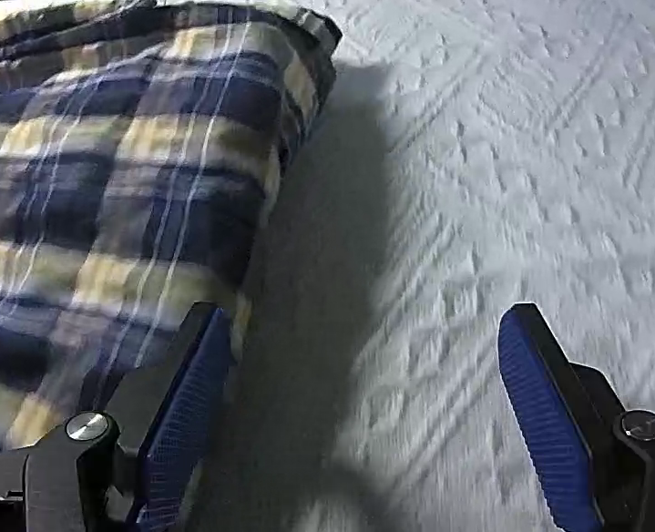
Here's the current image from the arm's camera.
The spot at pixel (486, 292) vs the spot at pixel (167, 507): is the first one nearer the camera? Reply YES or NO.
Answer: NO.
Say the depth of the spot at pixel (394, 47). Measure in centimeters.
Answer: 21.6
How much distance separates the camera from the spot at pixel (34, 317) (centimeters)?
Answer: 13.7
